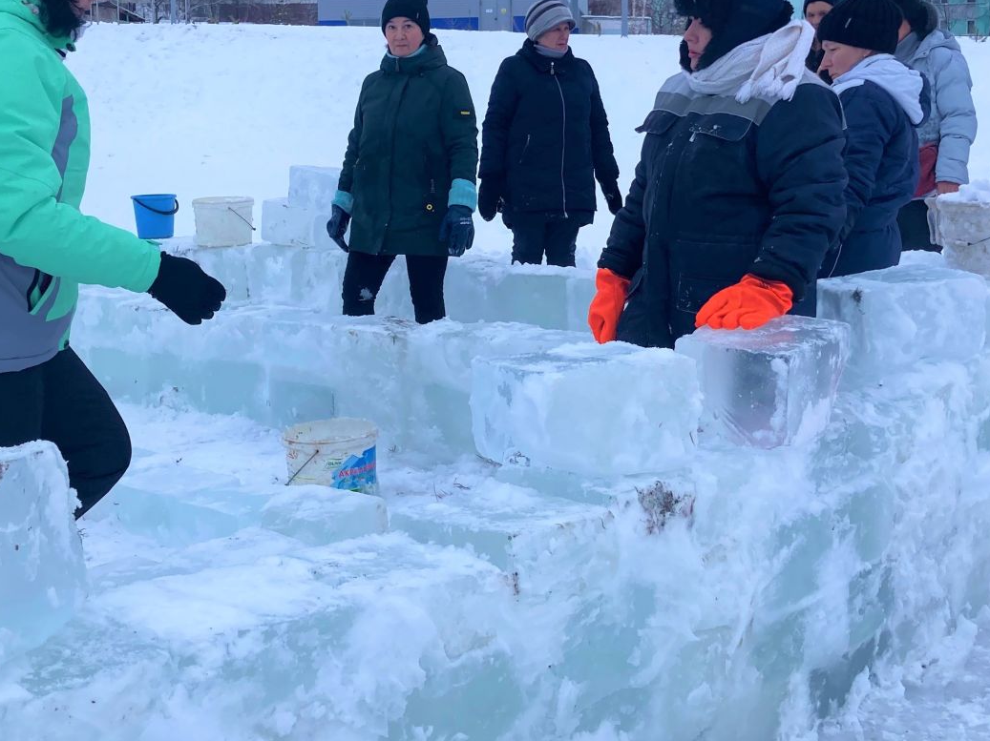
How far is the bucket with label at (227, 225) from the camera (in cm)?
602.7
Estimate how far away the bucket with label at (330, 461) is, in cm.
371.9
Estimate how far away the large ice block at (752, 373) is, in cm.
256.1
